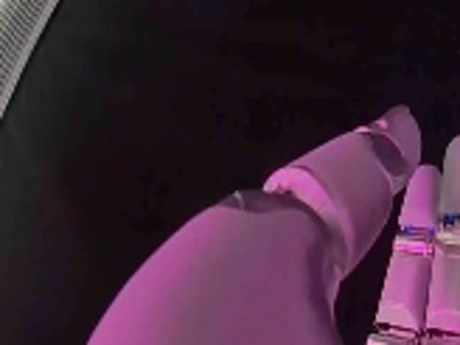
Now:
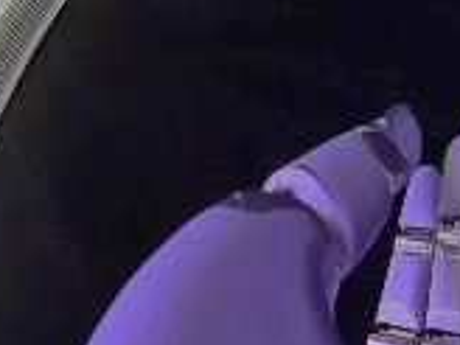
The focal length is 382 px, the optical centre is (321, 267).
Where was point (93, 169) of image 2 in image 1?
[102, 152]
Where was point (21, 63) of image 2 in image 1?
[23, 55]
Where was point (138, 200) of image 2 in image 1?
[149, 179]
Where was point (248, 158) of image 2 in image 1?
[258, 128]
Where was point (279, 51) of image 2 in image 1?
[284, 21]
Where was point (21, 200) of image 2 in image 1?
[29, 190]
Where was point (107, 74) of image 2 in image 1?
[112, 57]
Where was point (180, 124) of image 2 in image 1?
[188, 100]
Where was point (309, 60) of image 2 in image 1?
[316, 27]
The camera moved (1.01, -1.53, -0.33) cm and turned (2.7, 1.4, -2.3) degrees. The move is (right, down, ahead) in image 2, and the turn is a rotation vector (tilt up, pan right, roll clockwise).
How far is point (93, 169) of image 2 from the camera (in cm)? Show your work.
In image 1: (102, 152)
Lens distortion: too large to triangulate
Depth by eye ≈ 78.8 cm
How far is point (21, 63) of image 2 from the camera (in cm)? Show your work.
In image 1: (23, 55)
Lens distortion: too large to triangulate
Depth by eye ≈ 102.7 cm
